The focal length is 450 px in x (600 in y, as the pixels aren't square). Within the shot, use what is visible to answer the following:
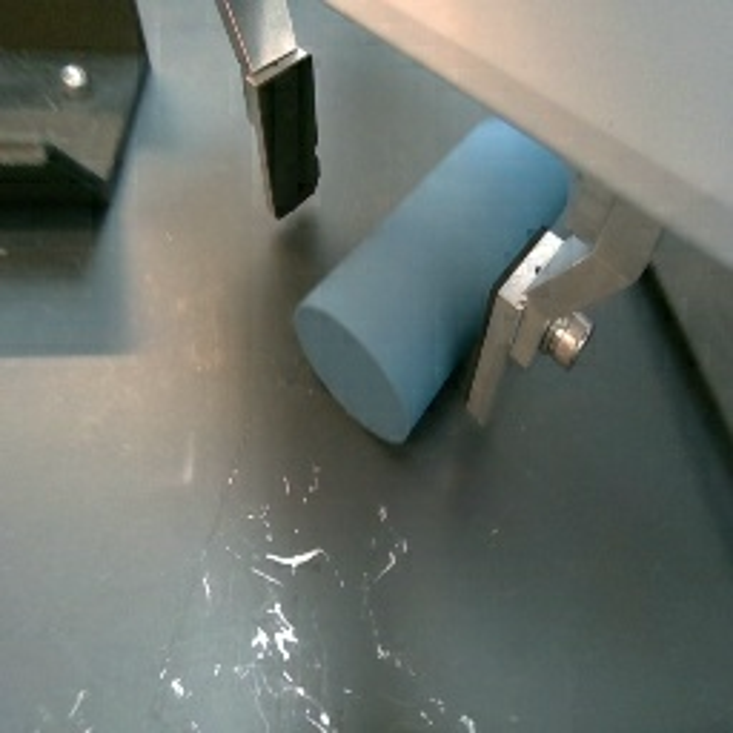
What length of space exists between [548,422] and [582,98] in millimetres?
91

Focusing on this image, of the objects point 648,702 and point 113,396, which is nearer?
point 648,702

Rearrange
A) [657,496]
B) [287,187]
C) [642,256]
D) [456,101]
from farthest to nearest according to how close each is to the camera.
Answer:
[456,101] > [287,187] > [657,496] > [642,256]

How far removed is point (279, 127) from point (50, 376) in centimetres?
9.3

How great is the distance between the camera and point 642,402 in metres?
0.15

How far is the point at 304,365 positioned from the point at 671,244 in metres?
0.14

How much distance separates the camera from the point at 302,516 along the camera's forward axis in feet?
0.40

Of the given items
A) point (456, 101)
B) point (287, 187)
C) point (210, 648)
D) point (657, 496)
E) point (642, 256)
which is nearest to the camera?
point (642, 256)

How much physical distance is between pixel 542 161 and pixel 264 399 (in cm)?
11.4

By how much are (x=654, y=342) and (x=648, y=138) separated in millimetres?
118

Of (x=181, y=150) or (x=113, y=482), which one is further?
(x=181, y=150)

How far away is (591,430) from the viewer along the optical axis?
0.14 metres

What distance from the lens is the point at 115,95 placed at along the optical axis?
191mm

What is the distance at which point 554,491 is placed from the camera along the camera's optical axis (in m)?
0.13

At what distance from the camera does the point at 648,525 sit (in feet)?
0.42

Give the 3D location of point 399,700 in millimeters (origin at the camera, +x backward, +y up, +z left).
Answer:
(-104, -59, -10)

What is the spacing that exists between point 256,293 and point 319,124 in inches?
3.19

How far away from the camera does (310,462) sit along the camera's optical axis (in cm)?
13.0

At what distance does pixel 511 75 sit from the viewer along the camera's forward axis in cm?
7.1

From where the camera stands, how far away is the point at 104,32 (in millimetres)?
199

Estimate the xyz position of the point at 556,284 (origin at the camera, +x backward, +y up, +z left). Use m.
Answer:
(-0.098, 0.014, -0.044)

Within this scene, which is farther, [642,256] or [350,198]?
[350,198]

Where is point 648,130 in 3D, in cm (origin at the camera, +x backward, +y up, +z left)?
(-6.1, 2.4, -4.0)
